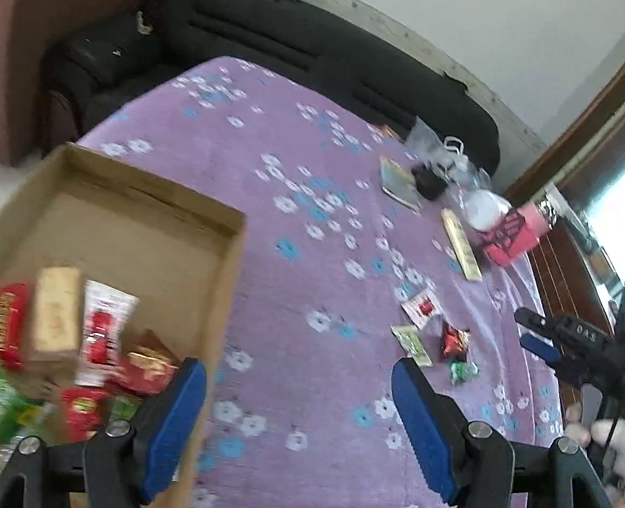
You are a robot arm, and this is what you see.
Operator: How far into the scene is point (363, 362), counting from the camera, in centimetres? A rough figure will do.
Robot: 31
Operator: How far into the scene is point (395, 221), counting from the camera, in centimetres? A rough figure will do.
Robot: 49
Operator: How far into the scene is point (30, 179), counting from the camera, in centimetres? A rough figure will do.
Robot: 19
Operator: How far into the scene is point (504, 328), counting from the camera, in centimetres? A rough figure will do.
Robot: 48
Operator: How far into the scene is point (405, 153), counting from the camera, in centimetres? A rough figure will do.
Robot: 68
Operator: How far into the scene is point (466, 169), counting from the camera, in centimetres? A rough figure will do.
Robot: 130
Operator: Between point (30, 179) and point (405, 153), what's the distance, in centimetres? A rough figure will do.
Robot: 67
Operator: Check whether the distance from the camera to point (115, 244) is below 50 centimeters.
Robot: Yes.
